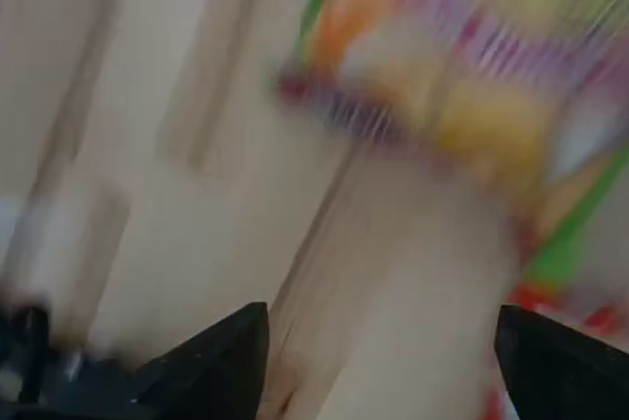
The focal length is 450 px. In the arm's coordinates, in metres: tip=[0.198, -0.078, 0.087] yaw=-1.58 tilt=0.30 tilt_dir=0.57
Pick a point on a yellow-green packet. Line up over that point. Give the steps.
Yellow-green packet: at (509, 92)
Going straight down, the gripper lands at: (405, 267)
Offset right in the image ≈ 0.042 m
Offset up in the image ≈ 0.075 m
Image right, in the arm's axes = (cos(yaw), sin(yaw)) = (cos(-1.58), sin(-1.58)) = (-0.009, -1.000)
Image up, in the arm's axes = (-sin(yaw), cos(yaw)) = (1.000, -0.009)
Move = offset right × image right + offset up × image up = 0.042 × (-0.009, -1.000) + 0.075 × (1.000, -0.009) = (0.075, -0.043) m
New position = tip + move = (0.198, -0.078) + (0.075, -0.043) = (0.273, -0.121) m
Length of the move = √(0.075² + (-0.043)²) = 0.086 m
Lined up before moving (within 0.02 m)? 0.086 ≥ 0.02, so no
